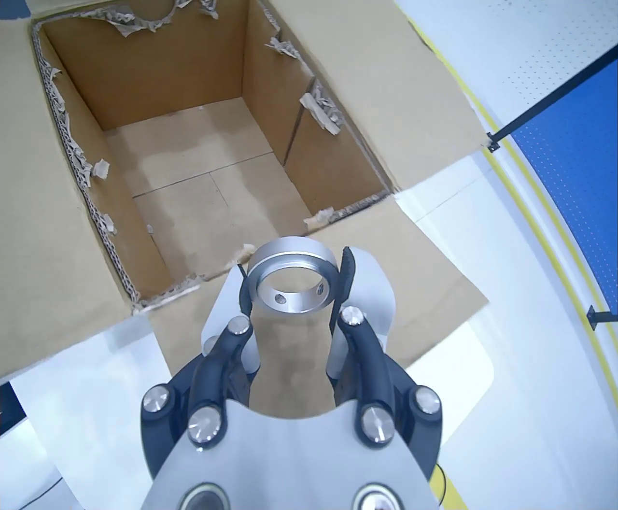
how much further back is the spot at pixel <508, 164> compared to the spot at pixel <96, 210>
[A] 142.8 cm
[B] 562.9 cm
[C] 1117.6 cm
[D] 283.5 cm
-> A
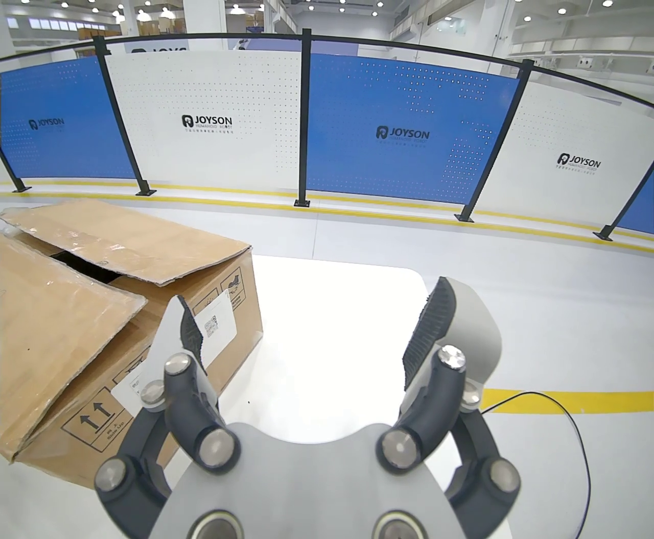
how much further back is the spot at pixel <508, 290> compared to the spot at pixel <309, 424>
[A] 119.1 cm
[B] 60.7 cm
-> A
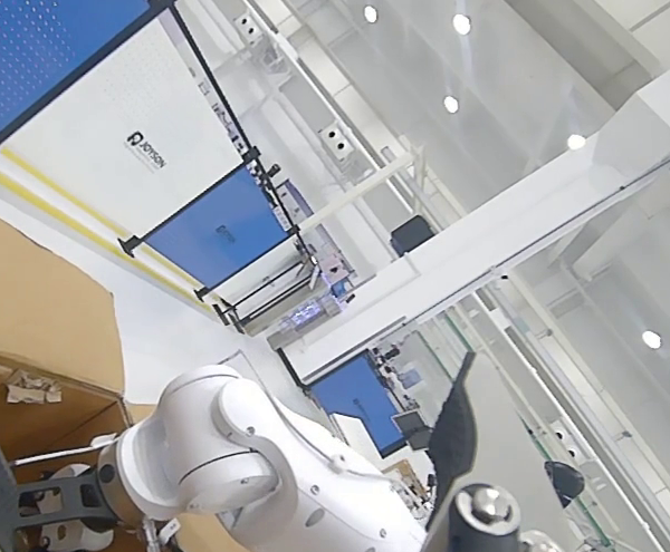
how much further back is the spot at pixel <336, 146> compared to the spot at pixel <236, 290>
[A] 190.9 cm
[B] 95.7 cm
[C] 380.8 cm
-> A
